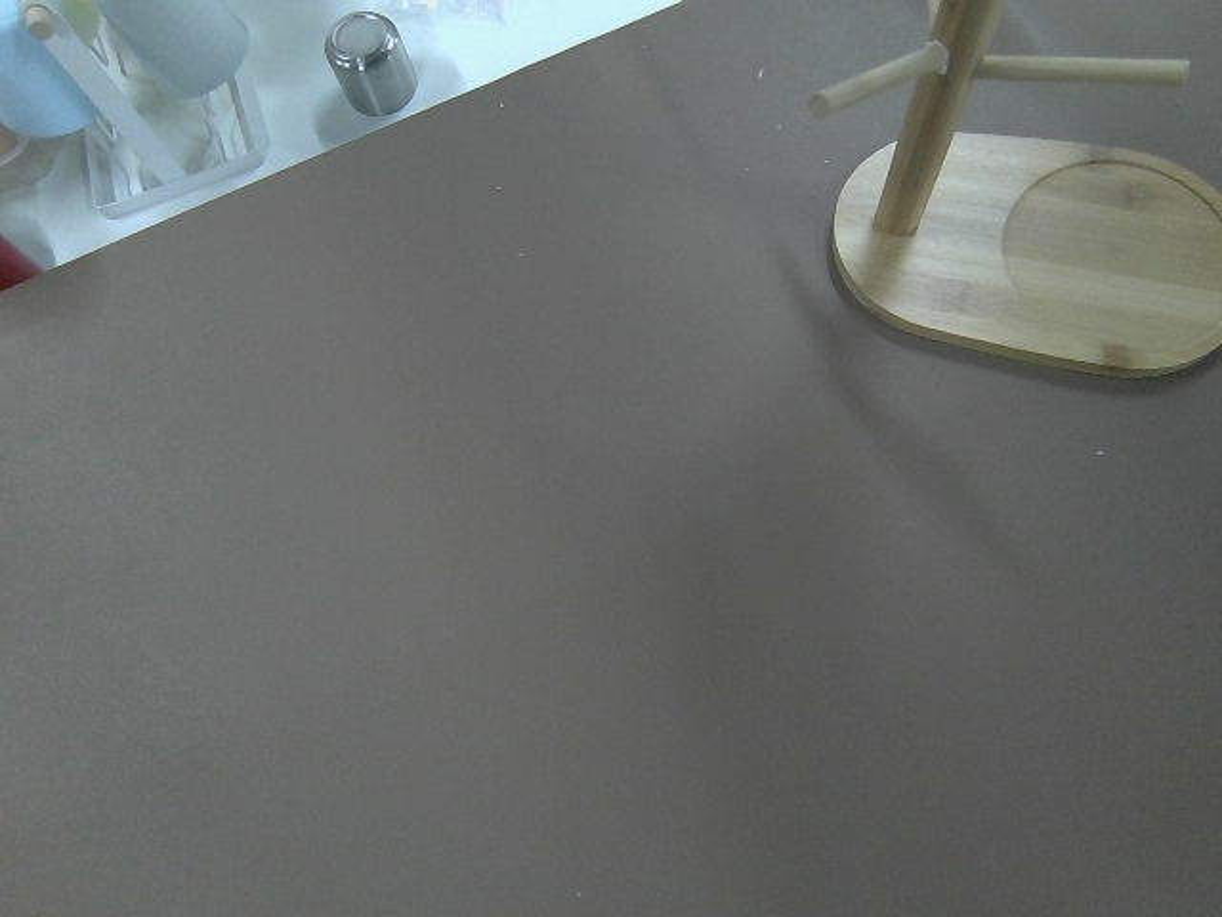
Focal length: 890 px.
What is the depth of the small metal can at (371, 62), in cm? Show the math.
Physical span ≈ 5.6 cm
Opposite edges: (339, 78), (403, 48)
Span in the image = √((403 - 339)² + (78 - 48)²) = 71 px
Depth = focal length × physical span / span in the image = 890 × 5.6 / 71 = 70.2 cm
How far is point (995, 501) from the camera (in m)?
0.442
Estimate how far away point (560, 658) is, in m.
0.436
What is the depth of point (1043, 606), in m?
0.423
